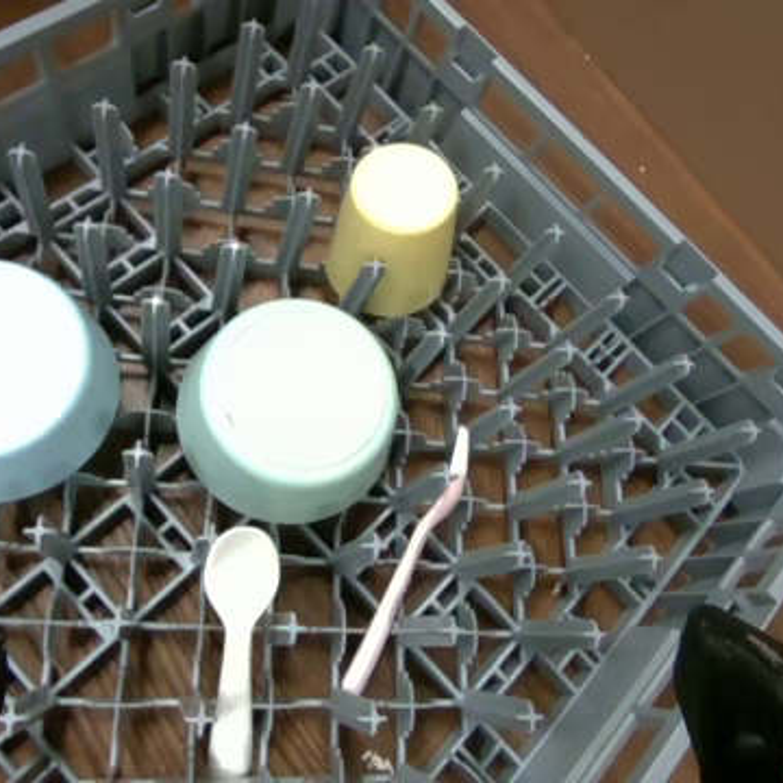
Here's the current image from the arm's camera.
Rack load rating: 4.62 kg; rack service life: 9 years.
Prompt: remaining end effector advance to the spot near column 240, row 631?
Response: Approximately 19.8cm.

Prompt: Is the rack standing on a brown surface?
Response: Yes, it is.

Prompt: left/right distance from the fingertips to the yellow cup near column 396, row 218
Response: Close to 2.8cm to the right.

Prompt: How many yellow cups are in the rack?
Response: There is one yellow cup in the rack.

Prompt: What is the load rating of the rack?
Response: 4.62 kg

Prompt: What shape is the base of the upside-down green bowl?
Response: The base of the green bowl is round.

